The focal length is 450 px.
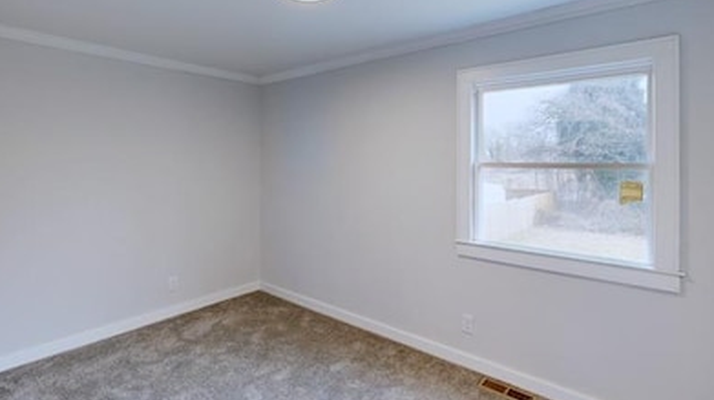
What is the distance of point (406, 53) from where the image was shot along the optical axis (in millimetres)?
3203

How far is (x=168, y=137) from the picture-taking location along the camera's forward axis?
368 centimetres

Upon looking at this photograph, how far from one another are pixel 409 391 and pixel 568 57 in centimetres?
213

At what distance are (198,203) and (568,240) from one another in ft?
9.68

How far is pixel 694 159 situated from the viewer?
85.3 inches

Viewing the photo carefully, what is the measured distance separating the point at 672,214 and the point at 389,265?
6.02 ft

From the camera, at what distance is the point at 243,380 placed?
2874mm

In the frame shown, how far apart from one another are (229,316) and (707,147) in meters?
3.44

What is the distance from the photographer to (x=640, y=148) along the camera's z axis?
2.34 m

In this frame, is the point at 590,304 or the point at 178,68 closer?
the point at 590,304

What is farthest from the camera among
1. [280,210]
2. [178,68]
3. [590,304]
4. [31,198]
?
[280,210]

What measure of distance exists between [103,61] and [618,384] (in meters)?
3.90

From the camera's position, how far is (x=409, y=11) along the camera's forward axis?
8.21 feet

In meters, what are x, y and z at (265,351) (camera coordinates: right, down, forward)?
(-0.65, 1.05, 3.25)

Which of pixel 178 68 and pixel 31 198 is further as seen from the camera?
pixel 178 68

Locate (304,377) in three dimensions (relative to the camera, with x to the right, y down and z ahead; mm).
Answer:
(-340, 1097, 2931)

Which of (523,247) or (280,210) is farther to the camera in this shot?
(280,210)

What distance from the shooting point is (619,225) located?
2453mm

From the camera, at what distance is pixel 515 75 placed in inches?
106

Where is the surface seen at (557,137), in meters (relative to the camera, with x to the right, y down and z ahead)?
(1.17, -0.37, 2.64)

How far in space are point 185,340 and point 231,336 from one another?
1.07 feet

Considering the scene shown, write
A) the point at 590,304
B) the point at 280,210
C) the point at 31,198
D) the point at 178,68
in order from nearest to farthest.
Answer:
the point at 590,304 < the point at 31,198 < the point at 178,68 < the point at 280,210

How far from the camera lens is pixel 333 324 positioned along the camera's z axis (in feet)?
12.4
